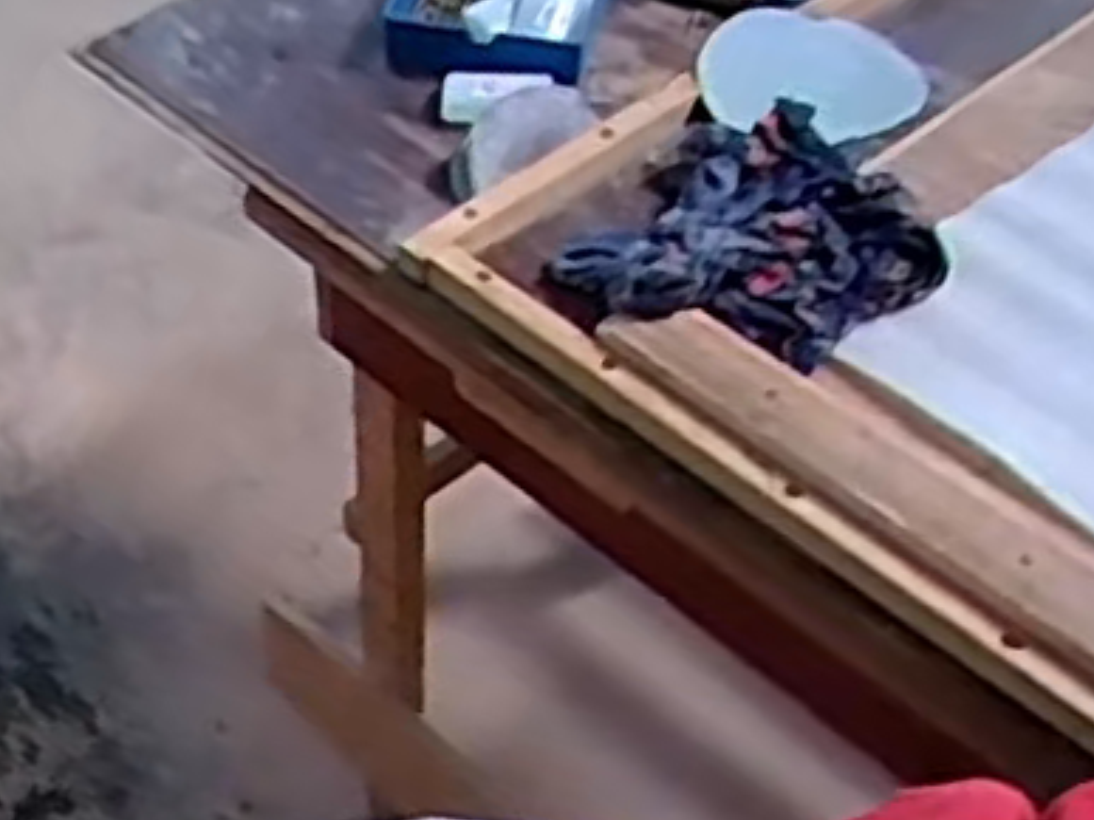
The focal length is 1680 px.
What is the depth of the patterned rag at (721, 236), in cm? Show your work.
Opposite edges: (593, 319), (811, 108)
Real span ≈ 18.2 cm
Span in pixels = √((811 − 593)² + (319 − 108)²) = 303 px
Depth = focal length × real span ÷ span in pixels = 1680 × 18.2 ÷ 303 = 100.9 cm
